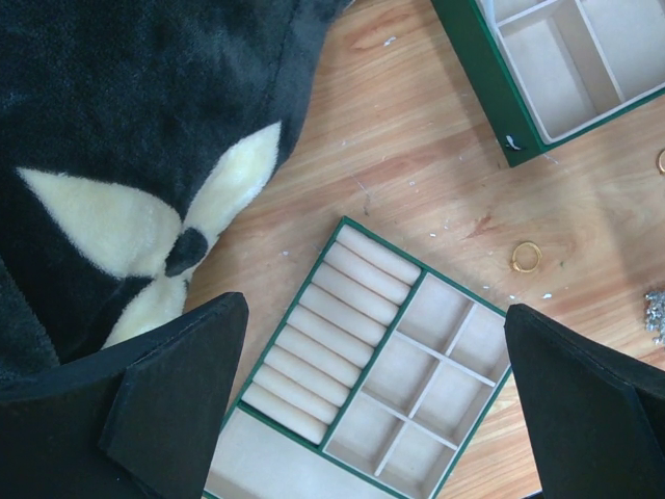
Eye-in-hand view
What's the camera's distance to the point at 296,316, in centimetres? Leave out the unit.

31.2

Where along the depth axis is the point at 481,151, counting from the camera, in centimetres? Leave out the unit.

31.9

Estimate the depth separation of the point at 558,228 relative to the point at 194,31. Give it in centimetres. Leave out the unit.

11.8

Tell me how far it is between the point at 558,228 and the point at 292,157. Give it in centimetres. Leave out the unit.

20.1

